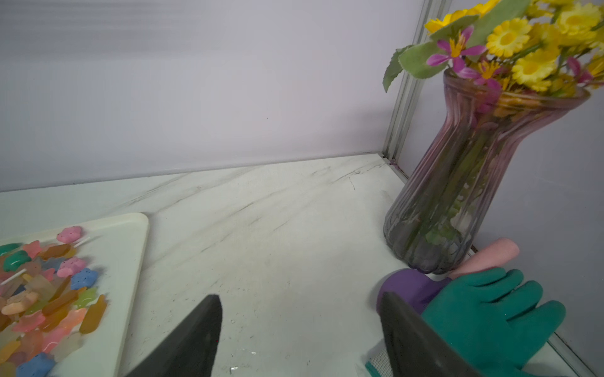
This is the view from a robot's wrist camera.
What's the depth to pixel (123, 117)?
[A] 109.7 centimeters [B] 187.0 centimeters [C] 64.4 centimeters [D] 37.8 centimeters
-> D
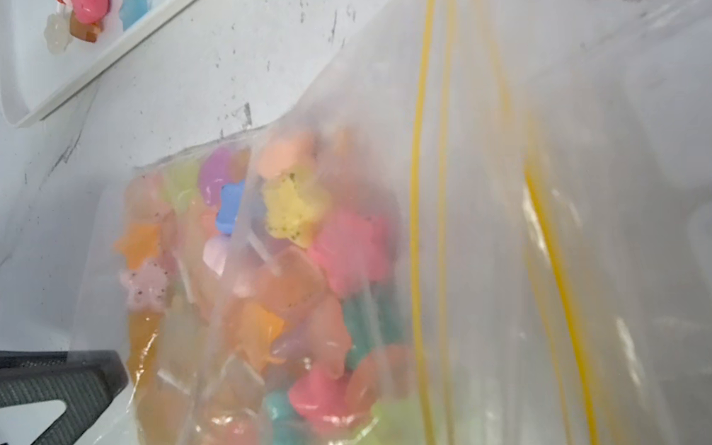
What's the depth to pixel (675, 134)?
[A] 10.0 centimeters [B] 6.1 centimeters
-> A
